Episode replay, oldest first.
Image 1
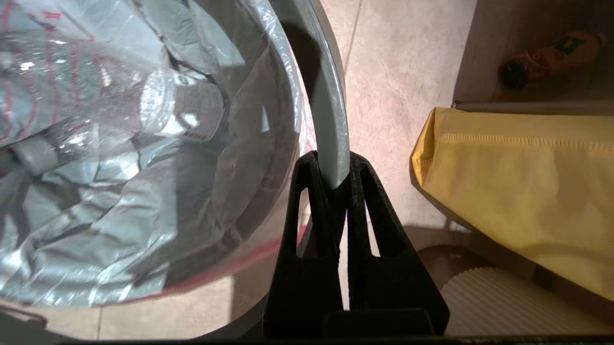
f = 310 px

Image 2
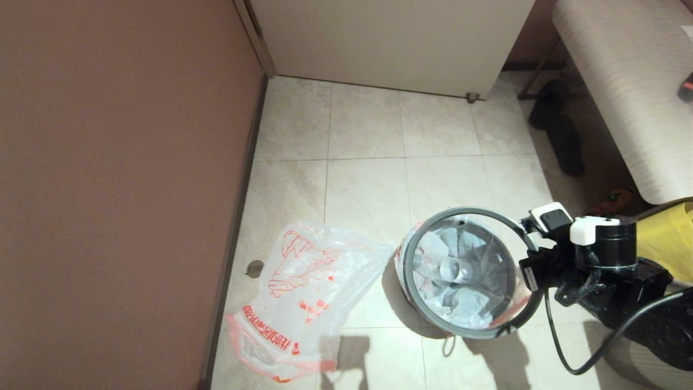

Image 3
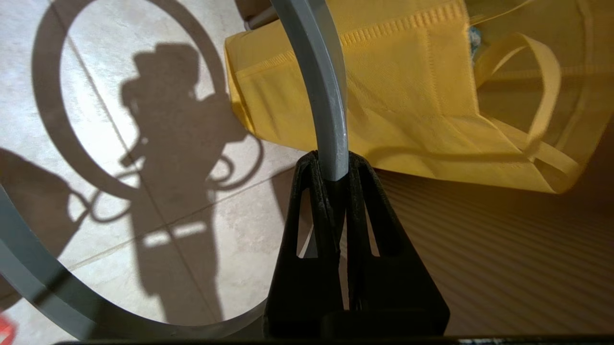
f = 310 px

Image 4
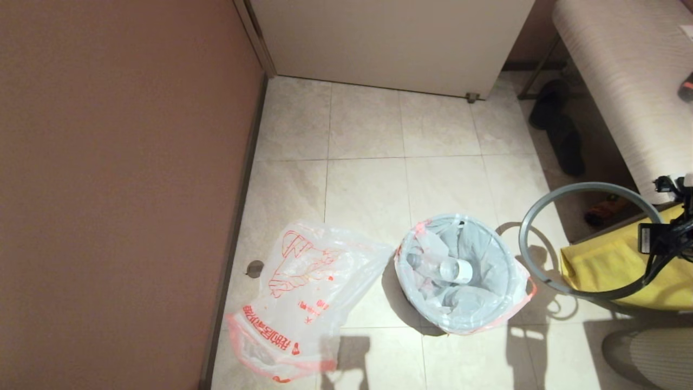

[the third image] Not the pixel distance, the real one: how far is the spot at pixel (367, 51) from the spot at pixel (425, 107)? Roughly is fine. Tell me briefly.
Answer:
The distance is about 0.06m.
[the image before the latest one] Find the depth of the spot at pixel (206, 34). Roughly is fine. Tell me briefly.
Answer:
Around 0.43m.
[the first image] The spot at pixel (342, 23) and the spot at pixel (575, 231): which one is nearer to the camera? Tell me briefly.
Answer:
The spot at pixel (575, 231).
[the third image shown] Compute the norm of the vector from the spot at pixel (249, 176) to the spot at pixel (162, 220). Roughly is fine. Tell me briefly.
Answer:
Just about 0.15m.
